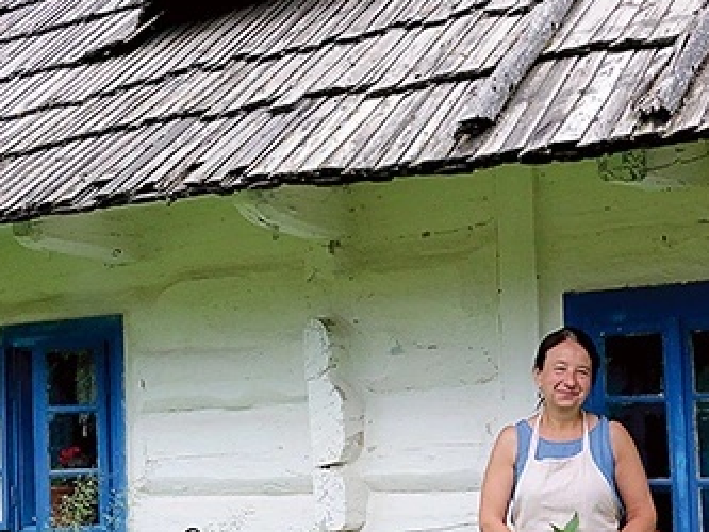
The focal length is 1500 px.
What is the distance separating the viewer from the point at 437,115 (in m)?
4.39

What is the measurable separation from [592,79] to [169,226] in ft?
7.42

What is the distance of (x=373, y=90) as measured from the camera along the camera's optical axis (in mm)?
4751

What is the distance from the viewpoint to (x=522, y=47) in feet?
14.5

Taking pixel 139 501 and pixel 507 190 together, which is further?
pixel 139 501

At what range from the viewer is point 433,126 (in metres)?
4.33

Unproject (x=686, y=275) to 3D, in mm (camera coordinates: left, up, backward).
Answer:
(-1005, -30, -4605)

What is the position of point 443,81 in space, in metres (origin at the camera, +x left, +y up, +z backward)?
(-0.27, 0.56, -4.59)

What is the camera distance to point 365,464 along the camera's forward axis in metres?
5.30

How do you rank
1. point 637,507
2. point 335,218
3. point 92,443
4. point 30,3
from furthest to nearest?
point 30,3, point 92,443, point 335,218, point 637,507

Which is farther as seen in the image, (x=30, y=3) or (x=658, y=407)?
(x=30, y=3)

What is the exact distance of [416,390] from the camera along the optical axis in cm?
520

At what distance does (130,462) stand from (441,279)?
167cm

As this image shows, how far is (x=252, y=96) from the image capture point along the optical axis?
5108mm

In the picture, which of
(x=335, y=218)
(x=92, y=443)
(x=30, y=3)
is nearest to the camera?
(x=335, y=218)

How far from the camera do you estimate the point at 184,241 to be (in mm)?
5896

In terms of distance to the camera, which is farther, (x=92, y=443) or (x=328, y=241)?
(x=92, y=443)

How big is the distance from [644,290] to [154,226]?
213cm

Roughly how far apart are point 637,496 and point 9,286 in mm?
3232

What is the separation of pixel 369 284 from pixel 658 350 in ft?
3.62

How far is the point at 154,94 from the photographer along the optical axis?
5607mm

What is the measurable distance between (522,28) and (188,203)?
5.57 ft

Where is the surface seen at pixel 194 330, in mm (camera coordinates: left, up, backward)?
(625, -254, -5846)
